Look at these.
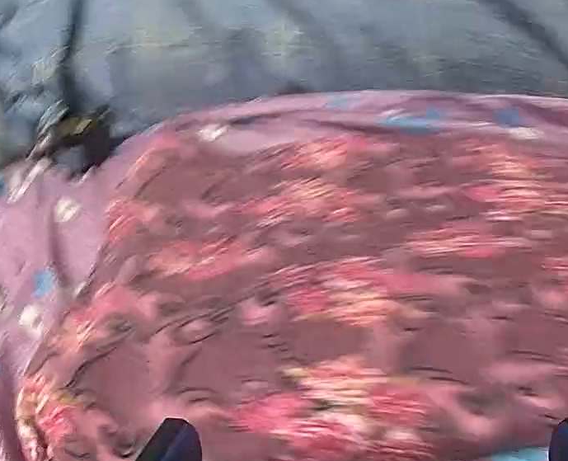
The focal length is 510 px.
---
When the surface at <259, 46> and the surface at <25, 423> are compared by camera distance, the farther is the surface at <259, 46>.
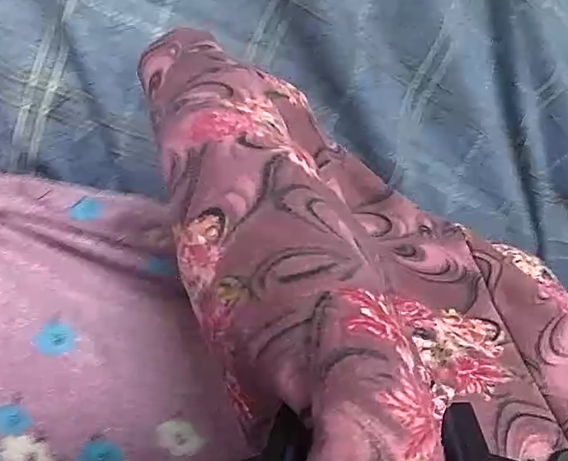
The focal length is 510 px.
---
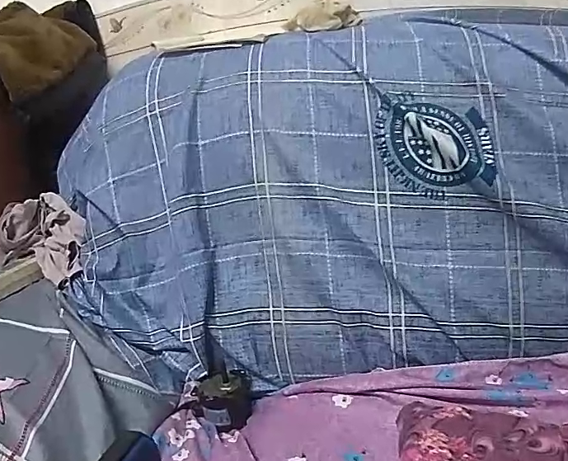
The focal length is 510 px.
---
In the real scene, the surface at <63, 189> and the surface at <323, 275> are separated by 44.7 cm, point to point.
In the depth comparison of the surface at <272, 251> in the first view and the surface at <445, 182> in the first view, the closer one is the surface at <272, 251> in the first view.
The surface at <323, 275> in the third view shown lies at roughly 58.1 cm from the camera.
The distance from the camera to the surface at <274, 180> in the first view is 34.6 cm.
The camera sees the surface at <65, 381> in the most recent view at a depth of 51.5 cm.
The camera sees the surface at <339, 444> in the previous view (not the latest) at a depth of 8.5 cm.
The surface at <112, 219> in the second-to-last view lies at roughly 32.5 cm from the camera.
